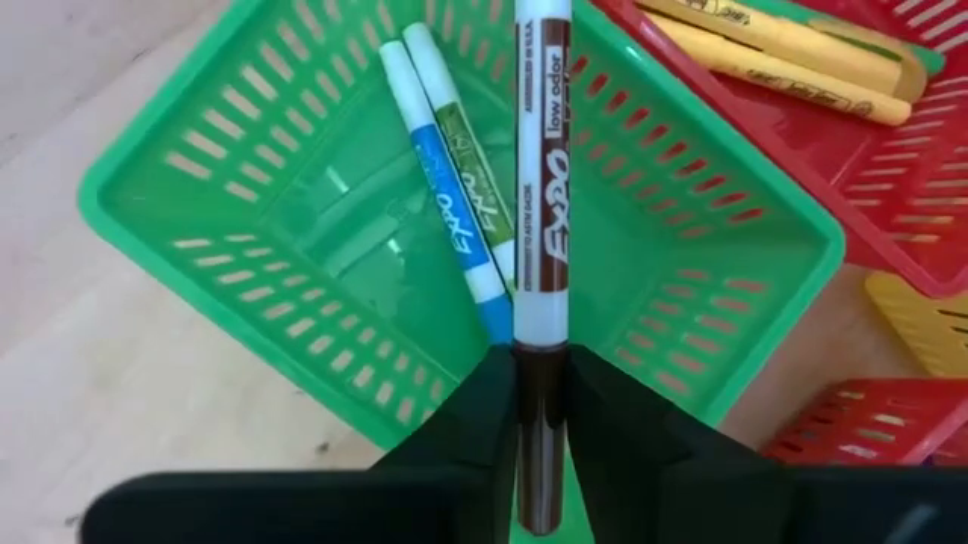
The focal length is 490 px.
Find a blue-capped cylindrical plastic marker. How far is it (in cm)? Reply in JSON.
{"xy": [481, 274], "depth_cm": 15.1}
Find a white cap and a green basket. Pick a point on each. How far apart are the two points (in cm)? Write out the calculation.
White cap: pixel (401, 74), depth ≈ 14.9 cm
Green basket: pixel (253, 191), depth ≈ 14.5 cm
Difference in the image plane ≈ 5.7 cm
Depth difference = 14.9 − 14.5 = 0.4 cm
Distance = √(difference in the image plane² + depth difference²) = √(5.7² + 0.4²) = 5.7 cm
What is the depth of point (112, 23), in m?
0.149
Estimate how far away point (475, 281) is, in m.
0.151
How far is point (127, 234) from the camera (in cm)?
10.0
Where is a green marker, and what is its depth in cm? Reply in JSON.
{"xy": [492, 213], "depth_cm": 15.2}
